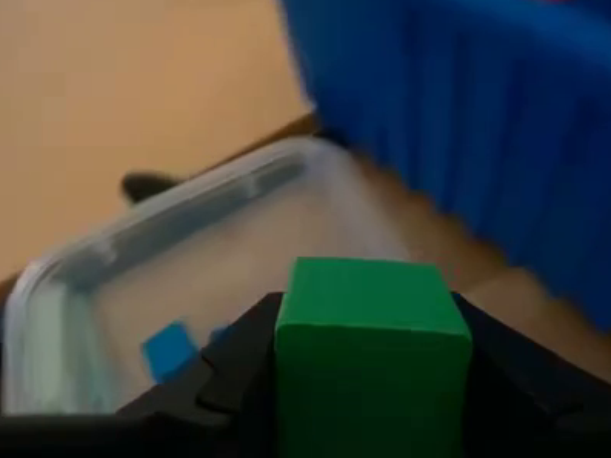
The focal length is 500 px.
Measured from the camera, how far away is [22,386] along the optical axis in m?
0.231

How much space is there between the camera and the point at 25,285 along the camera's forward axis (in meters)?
0.259

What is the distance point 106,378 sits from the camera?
0.382 meters

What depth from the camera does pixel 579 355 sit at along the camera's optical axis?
12.24 inches

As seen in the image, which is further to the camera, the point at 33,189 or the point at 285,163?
the point at 33,189

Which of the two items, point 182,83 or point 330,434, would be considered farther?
point 182,83

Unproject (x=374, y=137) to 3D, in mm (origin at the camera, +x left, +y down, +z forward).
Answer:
(-52, -69, 373)

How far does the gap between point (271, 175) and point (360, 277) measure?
179mm

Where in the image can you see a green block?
(370,365)

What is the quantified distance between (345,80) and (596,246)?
19.1cm

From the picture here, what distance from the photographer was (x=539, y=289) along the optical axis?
0.336m

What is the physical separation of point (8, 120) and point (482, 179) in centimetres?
56.9

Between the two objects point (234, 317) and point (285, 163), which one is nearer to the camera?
point (285, 163)

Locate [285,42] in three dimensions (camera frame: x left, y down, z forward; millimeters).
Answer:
(22, -209, 556)

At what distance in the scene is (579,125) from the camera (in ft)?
0.633

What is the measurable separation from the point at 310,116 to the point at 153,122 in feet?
0.573

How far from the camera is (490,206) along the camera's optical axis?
301 millimetres

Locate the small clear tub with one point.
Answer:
(91,282)

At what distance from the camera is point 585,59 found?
16.5 centimetres
